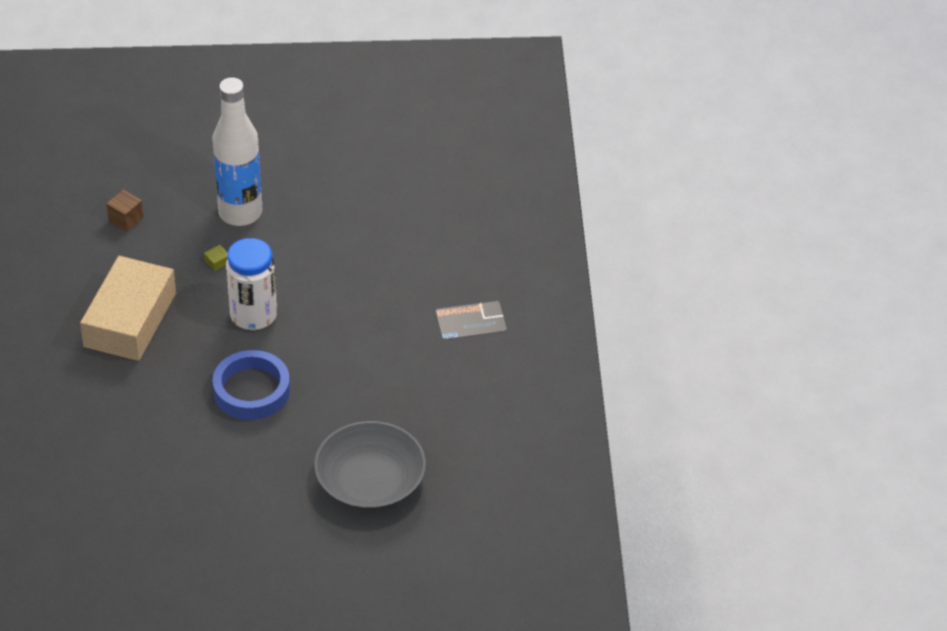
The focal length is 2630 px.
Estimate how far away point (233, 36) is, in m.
5.087
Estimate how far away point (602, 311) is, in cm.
461.4
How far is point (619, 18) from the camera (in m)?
5.142
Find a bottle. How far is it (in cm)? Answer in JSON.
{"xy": [236, 159], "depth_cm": 349.3}
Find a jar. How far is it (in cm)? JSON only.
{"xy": [252, 284], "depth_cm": 338.5}
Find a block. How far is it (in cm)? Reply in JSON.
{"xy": [124, 210], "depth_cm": 355.5}
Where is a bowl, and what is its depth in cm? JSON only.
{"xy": [370, 463], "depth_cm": 330.1}
